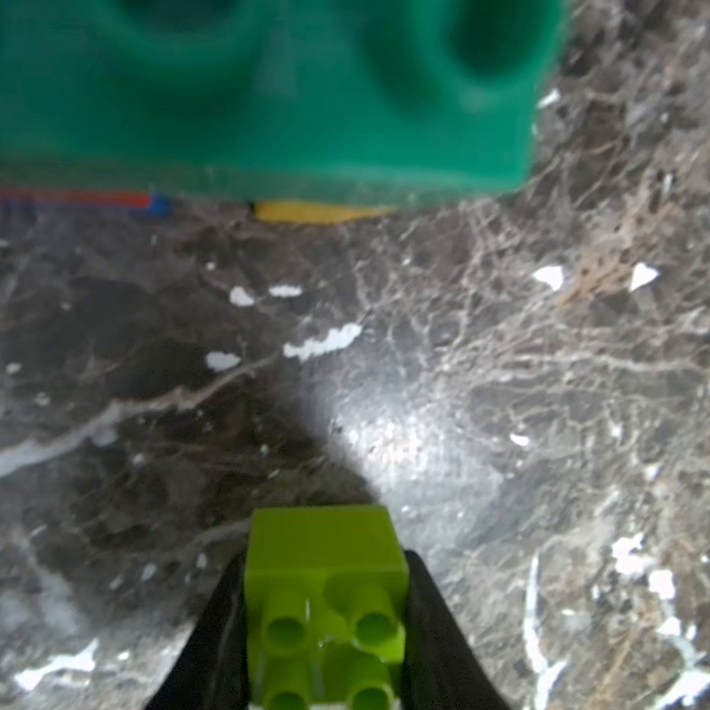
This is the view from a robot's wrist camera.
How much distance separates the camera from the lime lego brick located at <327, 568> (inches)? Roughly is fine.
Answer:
3 in
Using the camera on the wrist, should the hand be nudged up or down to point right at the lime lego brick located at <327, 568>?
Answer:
Up
